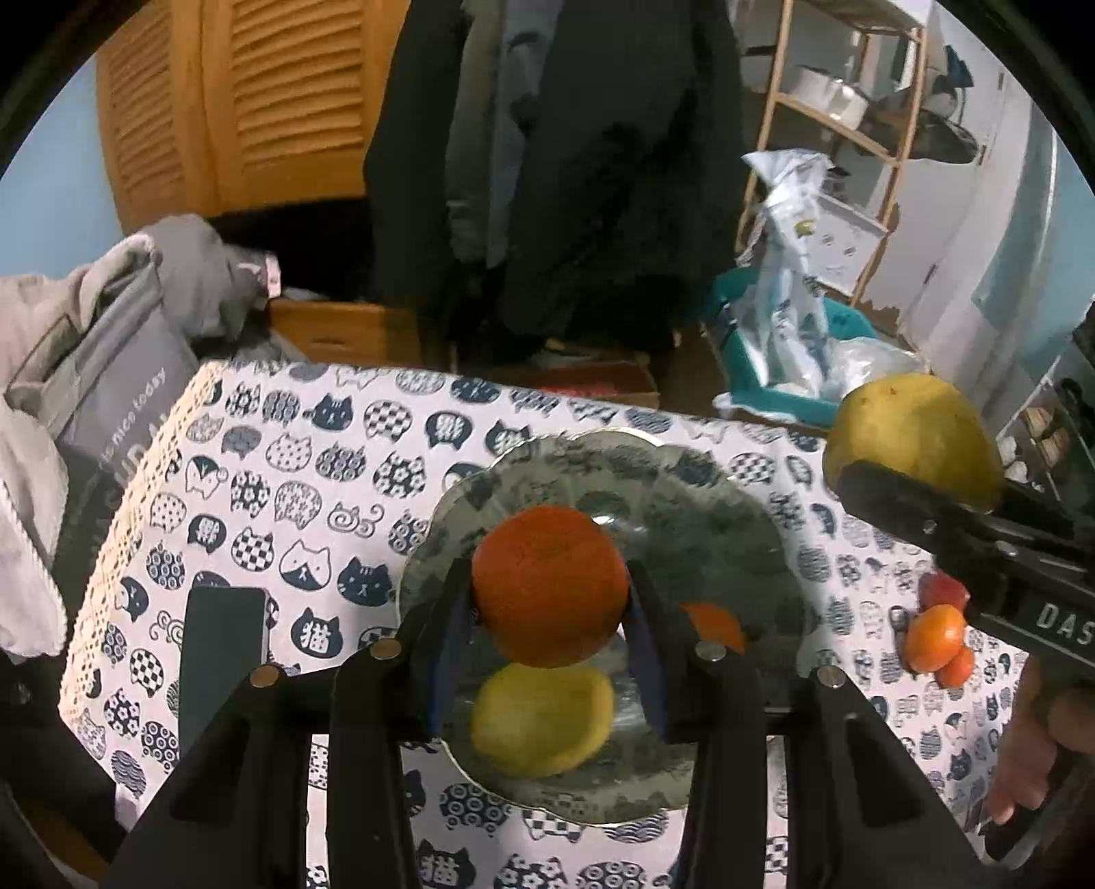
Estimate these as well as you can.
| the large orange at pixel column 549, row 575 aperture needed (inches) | 1.5 |
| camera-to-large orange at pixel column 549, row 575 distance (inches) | 3.8 |
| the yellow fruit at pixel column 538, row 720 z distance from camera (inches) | 6.7 |
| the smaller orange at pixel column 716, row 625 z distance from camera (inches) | 8.4 |
